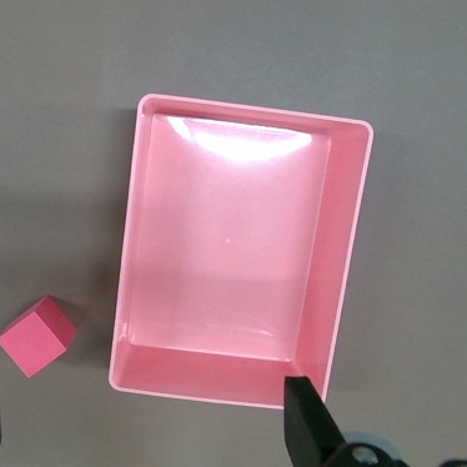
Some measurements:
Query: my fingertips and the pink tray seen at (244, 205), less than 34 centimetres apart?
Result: Nope.
